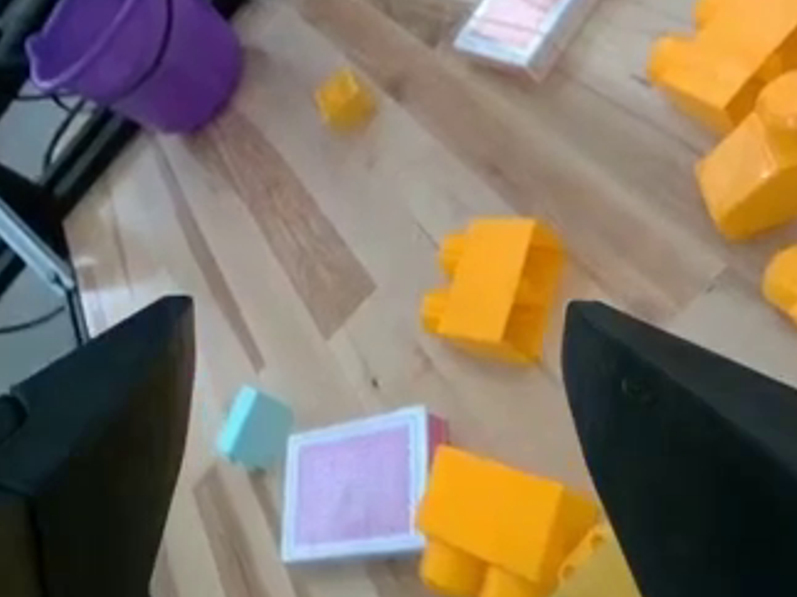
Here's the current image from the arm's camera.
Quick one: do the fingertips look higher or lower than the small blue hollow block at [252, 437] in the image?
higher
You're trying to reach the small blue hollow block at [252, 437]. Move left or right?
left
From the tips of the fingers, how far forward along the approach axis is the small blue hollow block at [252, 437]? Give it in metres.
0.286
